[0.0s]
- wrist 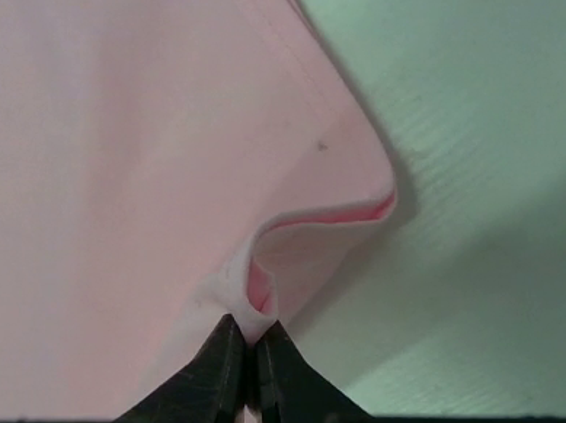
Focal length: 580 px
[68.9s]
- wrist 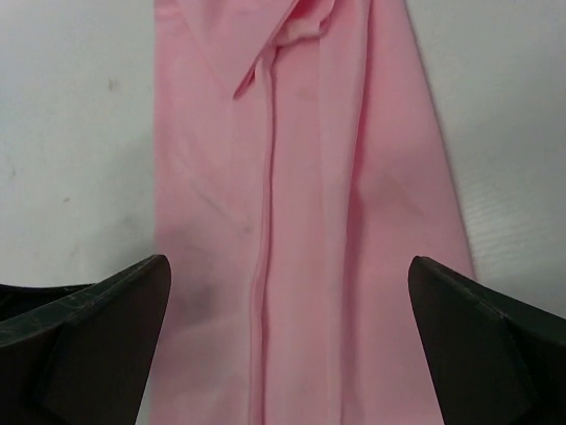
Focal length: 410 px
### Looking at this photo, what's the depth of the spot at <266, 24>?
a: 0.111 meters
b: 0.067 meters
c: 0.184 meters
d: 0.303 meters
d

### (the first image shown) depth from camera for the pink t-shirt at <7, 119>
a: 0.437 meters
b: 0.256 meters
b

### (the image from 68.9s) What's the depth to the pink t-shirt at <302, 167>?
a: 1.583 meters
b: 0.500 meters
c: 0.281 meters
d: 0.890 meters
c

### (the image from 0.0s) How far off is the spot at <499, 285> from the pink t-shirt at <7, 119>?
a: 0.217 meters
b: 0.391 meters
a

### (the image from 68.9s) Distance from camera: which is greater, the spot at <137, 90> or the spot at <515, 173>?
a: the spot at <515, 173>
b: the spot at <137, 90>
b

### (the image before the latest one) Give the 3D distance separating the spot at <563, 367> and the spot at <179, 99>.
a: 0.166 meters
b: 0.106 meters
a

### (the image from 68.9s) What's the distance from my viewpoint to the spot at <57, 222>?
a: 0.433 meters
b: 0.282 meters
a

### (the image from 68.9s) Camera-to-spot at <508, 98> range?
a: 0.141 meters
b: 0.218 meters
b

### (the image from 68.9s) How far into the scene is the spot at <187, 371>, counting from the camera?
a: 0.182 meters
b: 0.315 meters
b

